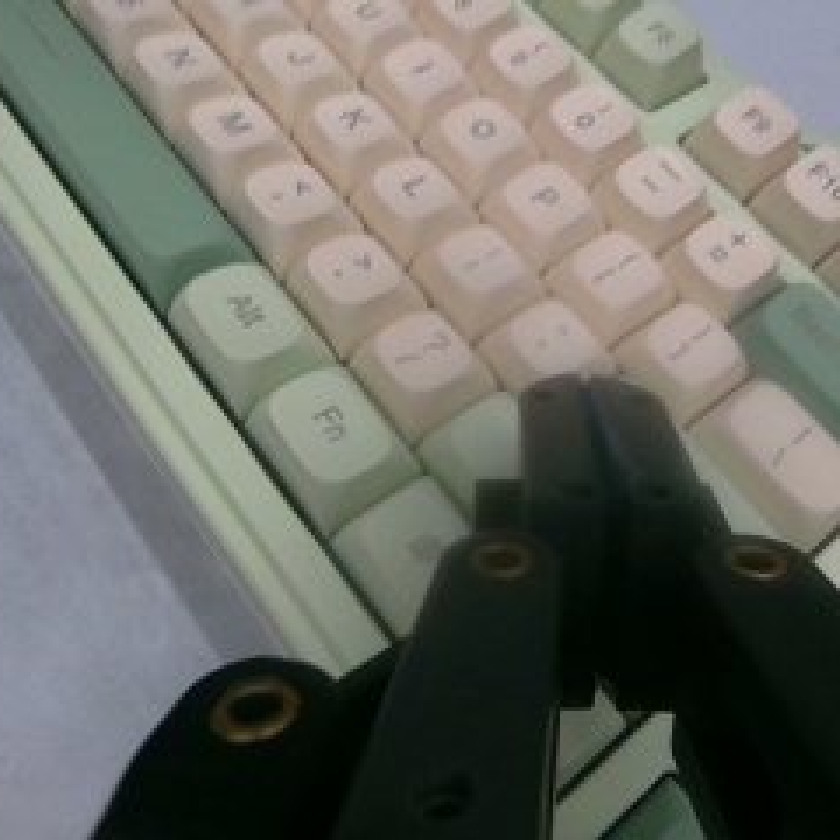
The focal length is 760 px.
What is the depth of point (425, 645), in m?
0.06
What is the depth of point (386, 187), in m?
0.13
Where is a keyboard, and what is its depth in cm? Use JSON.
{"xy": [365, 211], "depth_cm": 13.4}
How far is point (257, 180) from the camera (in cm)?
12.9
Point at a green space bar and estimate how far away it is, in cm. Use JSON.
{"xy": [162, 225], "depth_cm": 12.3}
